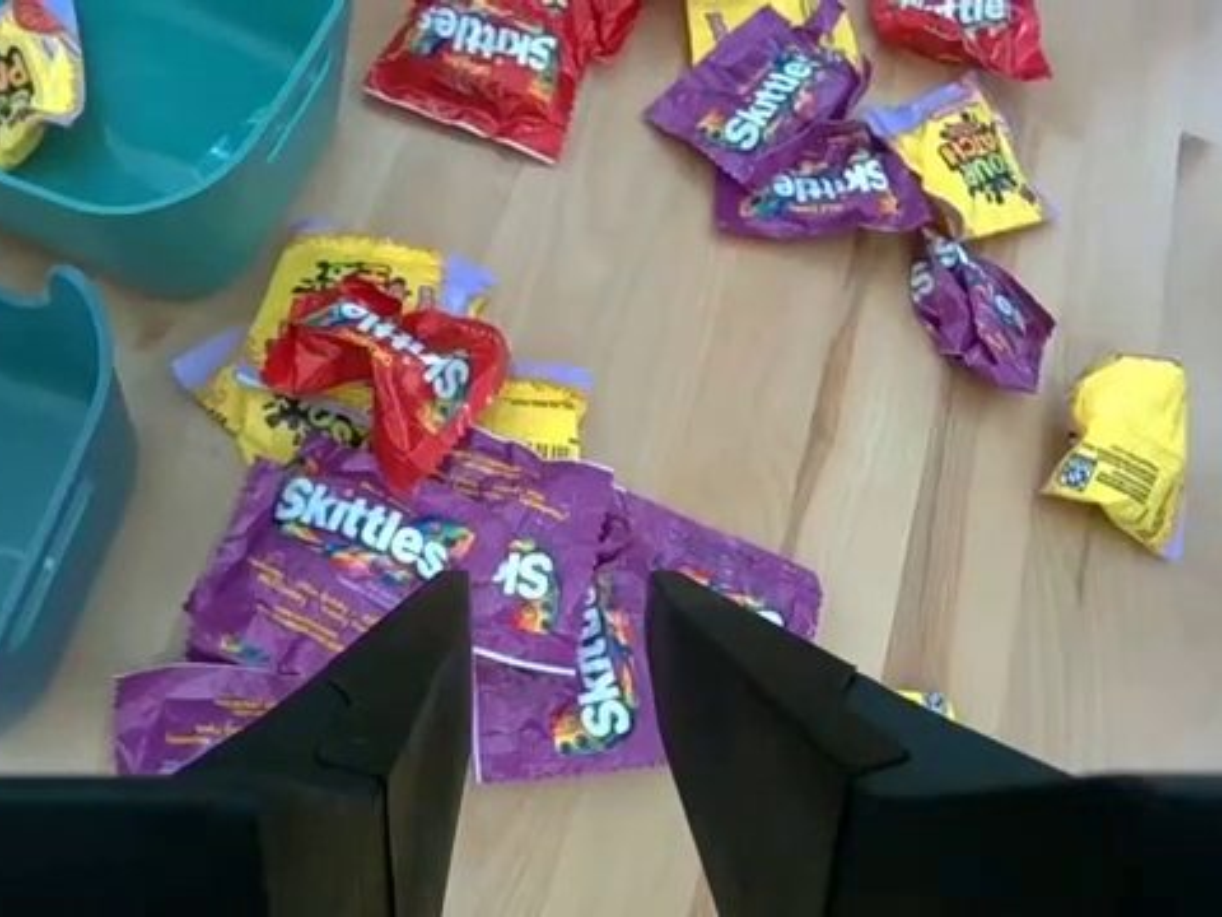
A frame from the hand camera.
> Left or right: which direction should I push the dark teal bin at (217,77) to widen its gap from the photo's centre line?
Left.
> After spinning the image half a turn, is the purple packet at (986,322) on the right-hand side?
No.
